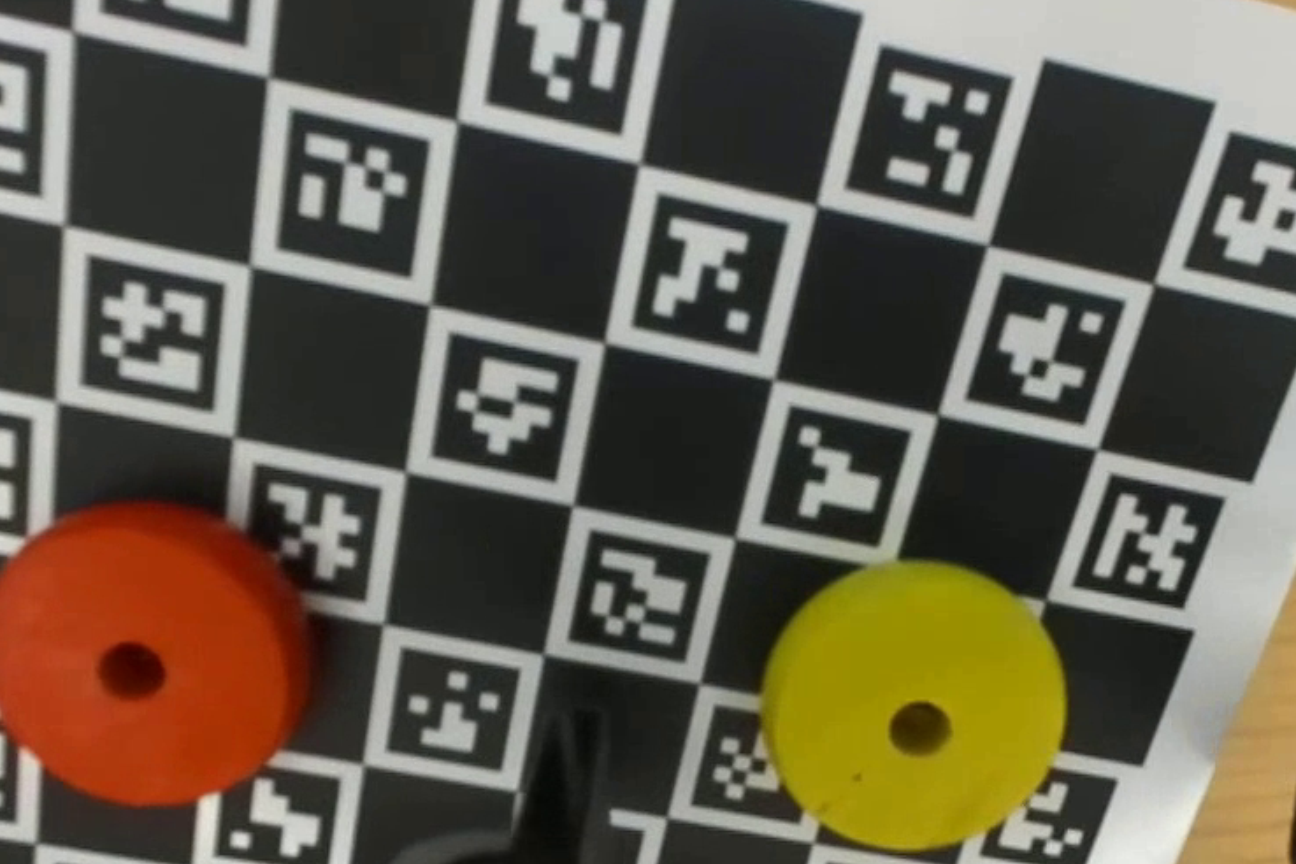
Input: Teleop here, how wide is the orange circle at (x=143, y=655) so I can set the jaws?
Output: 3.6 centimetres
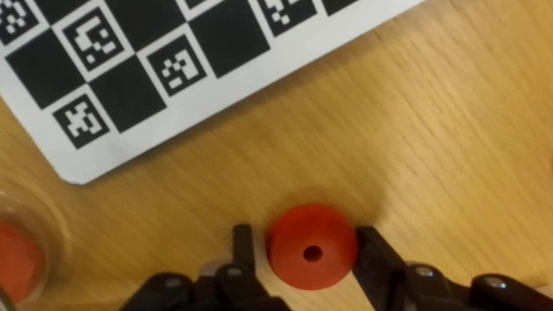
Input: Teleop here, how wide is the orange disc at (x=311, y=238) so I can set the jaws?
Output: 3.5 centimetres
